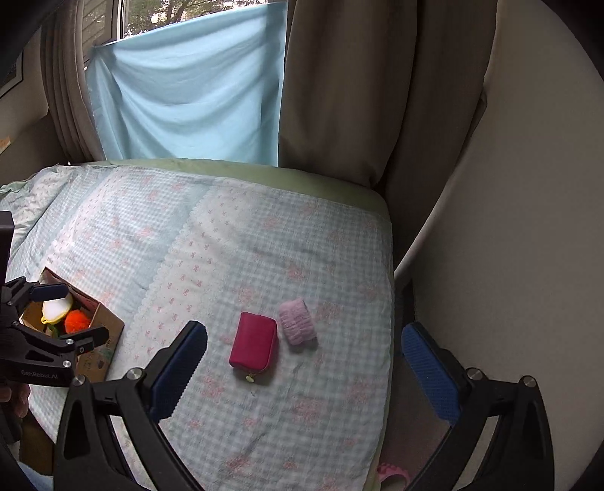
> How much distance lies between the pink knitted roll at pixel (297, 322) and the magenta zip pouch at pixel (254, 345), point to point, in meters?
Roughly 0.084 meters.
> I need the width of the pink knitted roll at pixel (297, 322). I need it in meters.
0.056 meters, roughly.
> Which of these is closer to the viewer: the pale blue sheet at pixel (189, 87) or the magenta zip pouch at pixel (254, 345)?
The magenta zip pouch is in front.
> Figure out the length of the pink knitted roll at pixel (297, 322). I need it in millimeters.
Roughly 82 millimeters.
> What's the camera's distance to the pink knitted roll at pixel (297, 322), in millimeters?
Around 388 millimeters.
